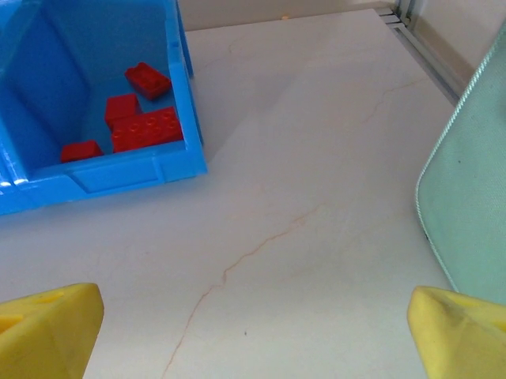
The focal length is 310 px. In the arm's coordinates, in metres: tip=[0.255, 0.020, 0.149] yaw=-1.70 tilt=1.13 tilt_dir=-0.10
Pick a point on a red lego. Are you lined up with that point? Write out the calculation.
Red lego: at (146, 80)
Spot straight below the gripper: (267, 370)
Error right in the picture ~ -0.142 m
Error up in the picture ~ 0.308 m
Picture right, in the arm's axes = (cos(yaw), sin(yaw)) = (cos(-1.70), sin(-1.70)) = (-0.129, -0.992)
Picture up, in the arm's axes = (-sin(yaw), cos(yaw)) = (0.992, -0.129)
Move = error right * picture right + error up * picture up = -0.142 * (-0.129, -0.992) + 0.308 * (0.992, -0.129) = (0.324, 0.101) m
Goal = tip + move = (0.255, 0.020) + (0.324, 0.101) = (0.579, 0.121) m
Length of the move = sqrt(0.324**2 + 0.101**2) = 0.339 m
Lined up (within 0.02 m)? 0.339 >= 0.02, so no
